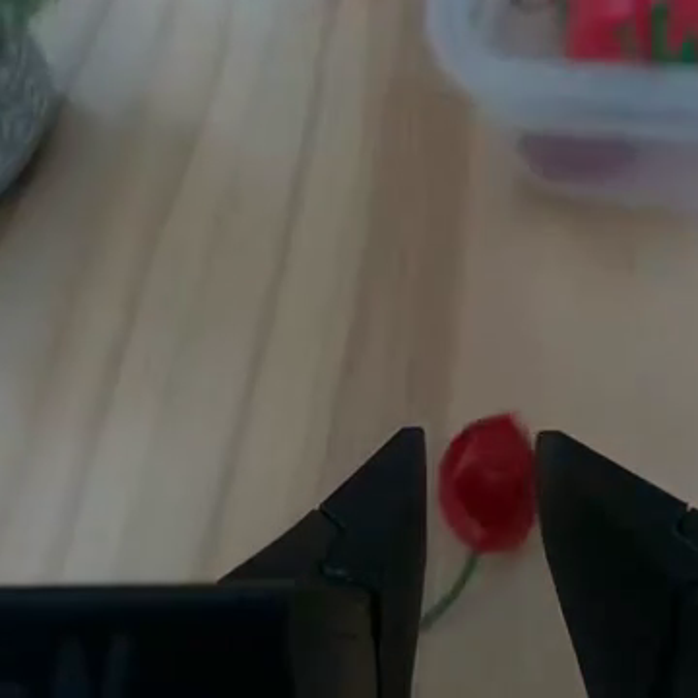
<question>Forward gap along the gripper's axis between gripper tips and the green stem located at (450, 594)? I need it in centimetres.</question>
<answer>Approximately 0.9 centimetres</answer>
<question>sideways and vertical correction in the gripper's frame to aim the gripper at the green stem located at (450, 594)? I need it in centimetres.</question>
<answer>Left: 0.5 centimetres, then down: 3.6 centimetres</answer>
